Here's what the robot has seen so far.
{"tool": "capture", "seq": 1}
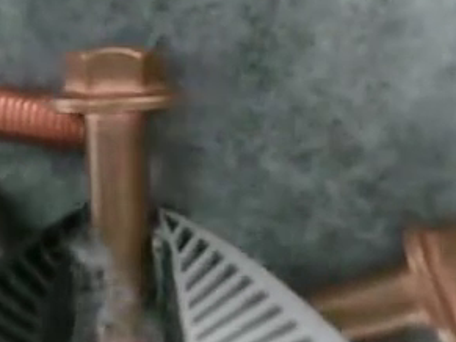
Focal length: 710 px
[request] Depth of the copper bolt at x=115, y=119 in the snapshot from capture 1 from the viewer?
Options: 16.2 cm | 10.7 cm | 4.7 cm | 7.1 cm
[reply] 10.7 cm
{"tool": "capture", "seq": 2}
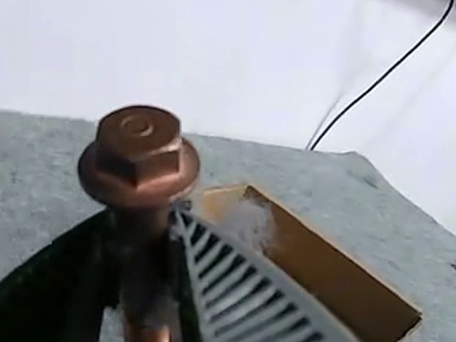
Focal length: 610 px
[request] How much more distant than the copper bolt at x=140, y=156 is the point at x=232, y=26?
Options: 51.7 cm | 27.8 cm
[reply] 51.7 cm
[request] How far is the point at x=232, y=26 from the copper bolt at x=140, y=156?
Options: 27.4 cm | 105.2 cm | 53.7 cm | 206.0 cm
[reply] 53.7 cm
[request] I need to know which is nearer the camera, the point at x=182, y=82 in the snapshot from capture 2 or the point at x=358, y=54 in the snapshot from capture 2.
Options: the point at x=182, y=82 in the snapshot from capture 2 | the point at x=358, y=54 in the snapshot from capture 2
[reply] the point at x=182, y=82 in the snapshot from capture 2
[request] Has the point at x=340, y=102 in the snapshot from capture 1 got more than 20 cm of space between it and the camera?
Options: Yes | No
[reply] No
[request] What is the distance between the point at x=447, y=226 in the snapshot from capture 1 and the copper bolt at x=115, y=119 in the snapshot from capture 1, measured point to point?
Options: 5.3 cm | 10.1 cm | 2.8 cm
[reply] 5.3 cm
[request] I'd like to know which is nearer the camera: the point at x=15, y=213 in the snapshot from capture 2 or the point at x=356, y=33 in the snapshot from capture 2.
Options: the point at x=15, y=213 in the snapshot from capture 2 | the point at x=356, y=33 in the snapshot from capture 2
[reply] the point at x=15, y=213 in the snapshot from capture 2
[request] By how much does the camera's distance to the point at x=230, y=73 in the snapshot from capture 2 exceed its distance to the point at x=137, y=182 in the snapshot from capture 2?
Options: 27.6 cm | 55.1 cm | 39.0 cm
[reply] 55.1 cm
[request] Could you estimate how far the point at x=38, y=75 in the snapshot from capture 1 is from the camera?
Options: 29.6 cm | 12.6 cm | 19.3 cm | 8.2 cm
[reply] 12.6 cm
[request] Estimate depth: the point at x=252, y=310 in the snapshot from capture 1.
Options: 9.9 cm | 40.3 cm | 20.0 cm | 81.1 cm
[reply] 9.9 cm
